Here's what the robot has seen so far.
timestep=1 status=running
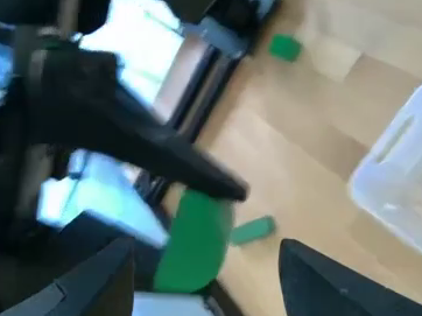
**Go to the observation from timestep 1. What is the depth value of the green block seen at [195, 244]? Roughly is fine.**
5 in

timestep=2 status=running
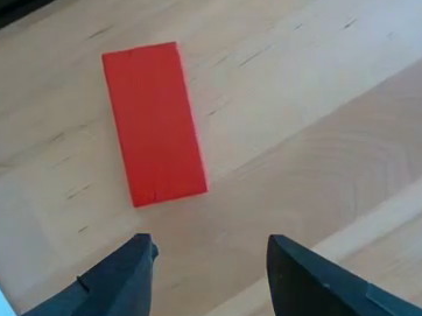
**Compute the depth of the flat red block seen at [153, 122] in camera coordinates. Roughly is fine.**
6 in

